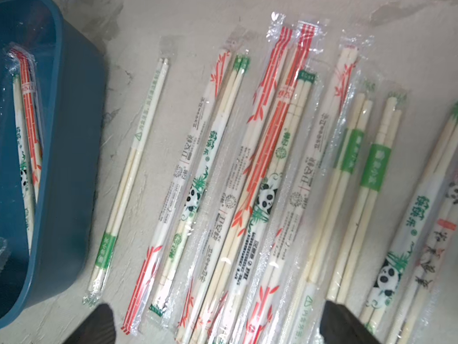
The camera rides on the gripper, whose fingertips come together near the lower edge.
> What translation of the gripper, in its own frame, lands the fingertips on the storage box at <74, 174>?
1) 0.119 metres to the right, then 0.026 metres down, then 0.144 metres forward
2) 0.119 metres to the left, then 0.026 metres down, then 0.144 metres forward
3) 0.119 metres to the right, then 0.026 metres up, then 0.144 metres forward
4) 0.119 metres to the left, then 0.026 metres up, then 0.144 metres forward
2)
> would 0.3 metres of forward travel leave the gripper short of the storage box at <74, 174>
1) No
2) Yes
1)
